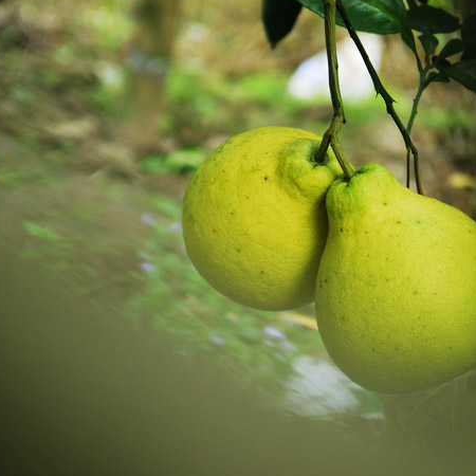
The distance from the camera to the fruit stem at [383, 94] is 27.8 inches.
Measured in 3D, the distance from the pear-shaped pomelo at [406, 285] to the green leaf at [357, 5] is 9.4 inches.
